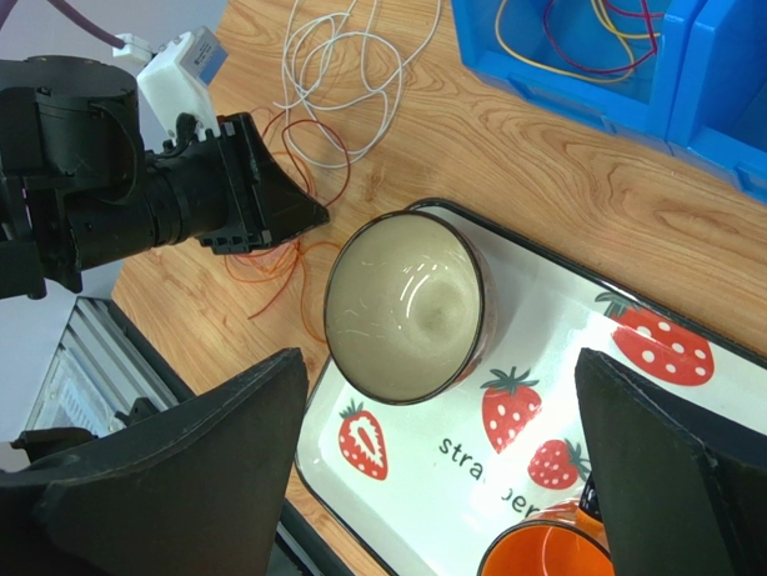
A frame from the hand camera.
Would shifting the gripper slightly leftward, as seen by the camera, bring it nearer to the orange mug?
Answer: no
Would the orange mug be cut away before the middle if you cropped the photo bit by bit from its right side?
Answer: yes
